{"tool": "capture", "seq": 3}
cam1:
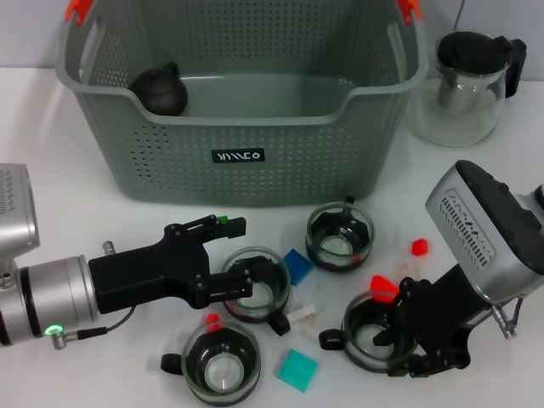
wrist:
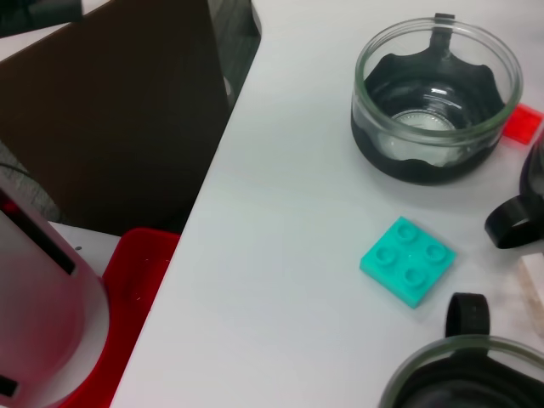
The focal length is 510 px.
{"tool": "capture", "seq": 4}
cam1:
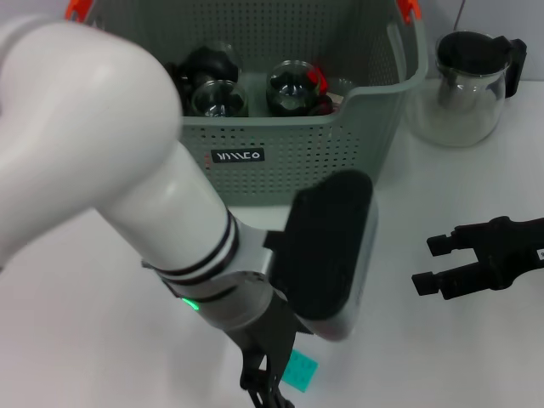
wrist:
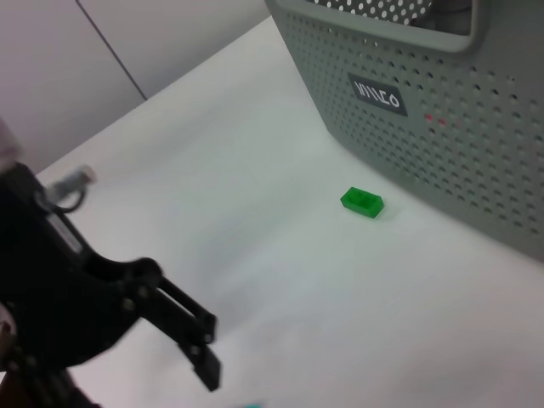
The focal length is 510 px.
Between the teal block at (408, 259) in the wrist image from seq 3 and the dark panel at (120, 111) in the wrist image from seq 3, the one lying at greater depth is the dark panel.
